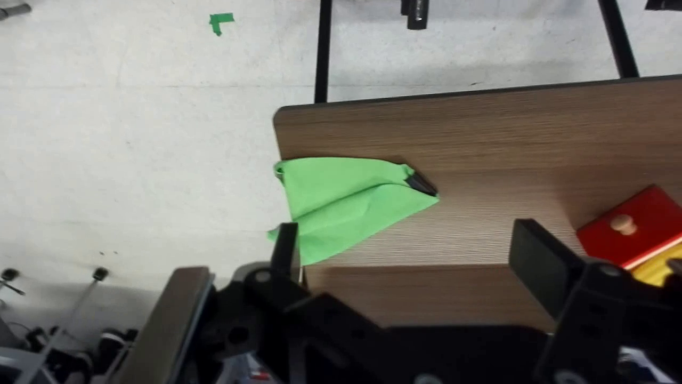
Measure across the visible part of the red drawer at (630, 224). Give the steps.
Real size ≈ 7.5 cm
Endpoints: (619, 205), (649, 256)
Apparent size = √((649 − 619)² + (256 − 205)²) = 59 px
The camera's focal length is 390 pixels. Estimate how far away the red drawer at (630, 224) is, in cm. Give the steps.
Depth = focal length × real size ÷ apparent size = 390 × 7.5 ÷ 59 = 49.6 cm
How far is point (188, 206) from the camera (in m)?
1.84
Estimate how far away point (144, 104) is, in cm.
155.3
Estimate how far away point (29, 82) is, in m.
1.57
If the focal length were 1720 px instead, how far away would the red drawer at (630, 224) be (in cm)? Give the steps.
Depth = focal length × real size ÷ apparent size = 1720 × 7.5 ÷ 59 = 218.6 cm
